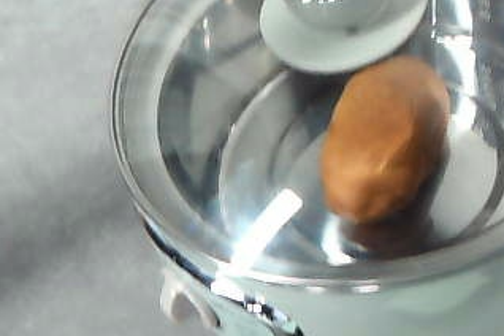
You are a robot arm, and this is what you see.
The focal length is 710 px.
the orange-brown potato camera distance	343 millimetres
the orange-brown potato grasp width	65 millimetres
the orange-brown potato longest dimension	92 millimetres
